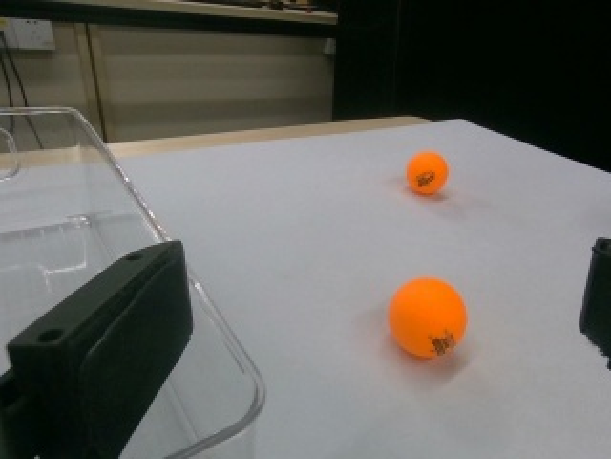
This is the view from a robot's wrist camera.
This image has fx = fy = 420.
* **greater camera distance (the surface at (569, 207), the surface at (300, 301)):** The surface at (569, 207).
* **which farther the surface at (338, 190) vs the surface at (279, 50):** The surface at (279, 50).
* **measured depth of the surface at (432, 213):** 361 mm.
